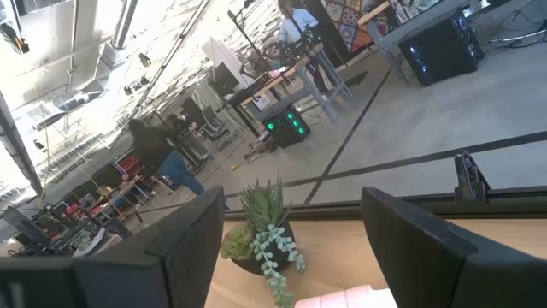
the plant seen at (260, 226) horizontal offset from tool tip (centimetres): 3 to the left
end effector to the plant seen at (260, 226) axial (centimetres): 23
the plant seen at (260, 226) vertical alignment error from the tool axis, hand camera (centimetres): 18 down
